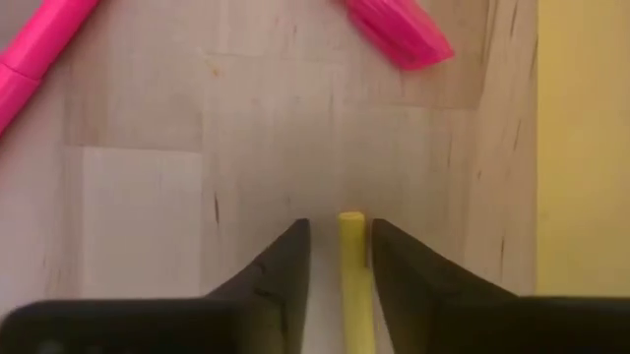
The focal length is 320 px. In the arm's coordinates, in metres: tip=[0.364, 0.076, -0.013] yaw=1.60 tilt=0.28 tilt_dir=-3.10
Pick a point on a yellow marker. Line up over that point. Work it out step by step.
Yellow marker: at (351, 270)
Spot straight below the gripper: (342, 232)
Offset right in the image ≈ 0.004 m
Offset up in the image ≈ -0.013 m
Image right, in the arm's axes = (cos(yaw), sin(yaw)) = (cos(1.60), sin(1.60)) = (-0.029, 1.000)
Image up, in the arm's axes = (-sin(yaw), cos(yaw)) = (-1.000, -0.029)
Move = offset right × image right + offset up × image up = 0.004 × (-0.029, 1.000) + (-0.013) × (-1.000, -0.029) = (0.013, 0.004) m
Goal = tip + move = (0.364, 0.076) + (0.013, 0.004) = (0.377, 0.080) m
Length of the move = √(0.013² + 0.004²) = 0.014 m
Lined up before the move (within 0.02 m)? 0.014 < 0.02, so yes
